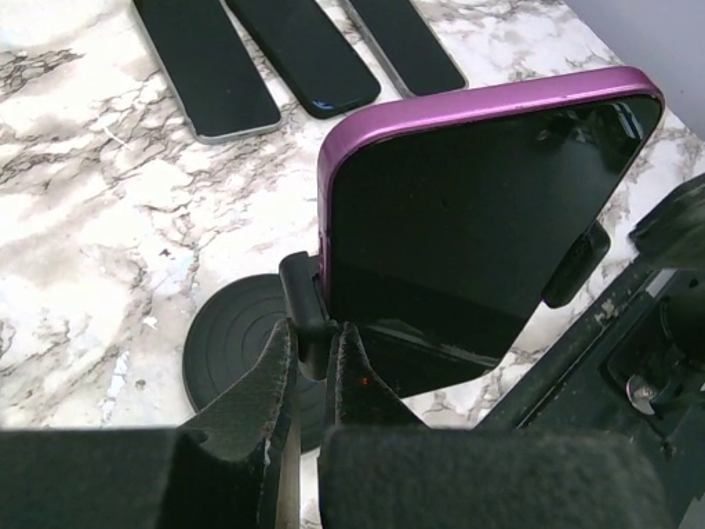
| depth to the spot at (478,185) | 4 in |
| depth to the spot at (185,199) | 14 in |
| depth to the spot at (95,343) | 12 in |
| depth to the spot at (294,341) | 5 in |
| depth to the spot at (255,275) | 14 in |
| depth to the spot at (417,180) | 4 in |
